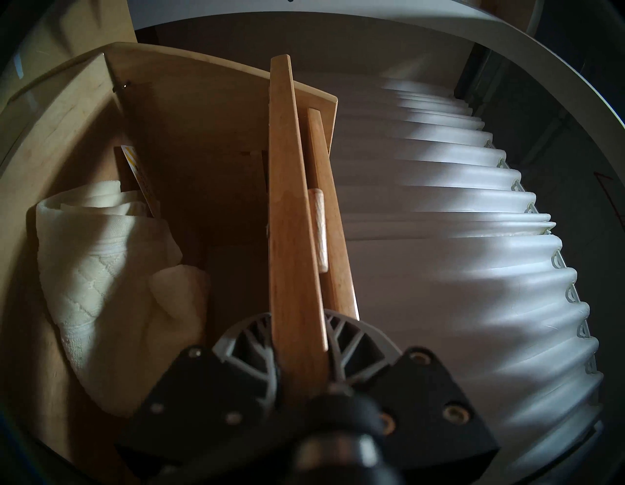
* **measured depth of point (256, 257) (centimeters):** 44.0
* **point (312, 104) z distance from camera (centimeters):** 24.7
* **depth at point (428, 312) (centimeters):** 102.4
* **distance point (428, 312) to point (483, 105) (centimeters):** 296.0
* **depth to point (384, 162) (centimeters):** 149.8
